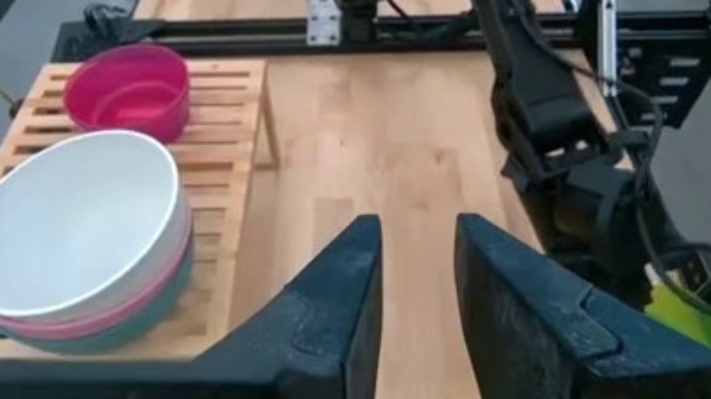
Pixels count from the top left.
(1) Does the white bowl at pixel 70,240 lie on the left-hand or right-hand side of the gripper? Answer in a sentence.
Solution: Relative to the end effector, the white bowl at pixel 70,240 falls on the left.
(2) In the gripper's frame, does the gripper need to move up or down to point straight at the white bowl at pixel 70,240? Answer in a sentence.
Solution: In gripper coordinates, the vertical direction toward the white bowl at pixel 70,240 is down.
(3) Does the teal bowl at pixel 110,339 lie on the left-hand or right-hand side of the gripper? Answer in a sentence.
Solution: Relative to the end effector, the teal bowl at pixel 110,339 falls on the left.
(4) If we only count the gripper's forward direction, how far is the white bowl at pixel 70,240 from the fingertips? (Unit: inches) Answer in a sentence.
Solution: Counting only the direction the gripper points, the white bowl at pixel 70,240 is ahead of the jaw tips by 11.2 in.
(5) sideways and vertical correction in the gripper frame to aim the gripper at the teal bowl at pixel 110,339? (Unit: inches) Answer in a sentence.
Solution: To line the gripper up with the teal bowl at pixel 110,339 in its own frame, it should move 7.1 in left and 7.8 in down.
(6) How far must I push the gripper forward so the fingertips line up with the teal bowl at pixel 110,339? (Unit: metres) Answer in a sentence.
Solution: Along the tool axis, the teal bowl at pixel 110,339 sits beyond the tool tip by 0.213 m.
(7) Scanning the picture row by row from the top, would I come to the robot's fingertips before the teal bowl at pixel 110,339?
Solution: Yes.
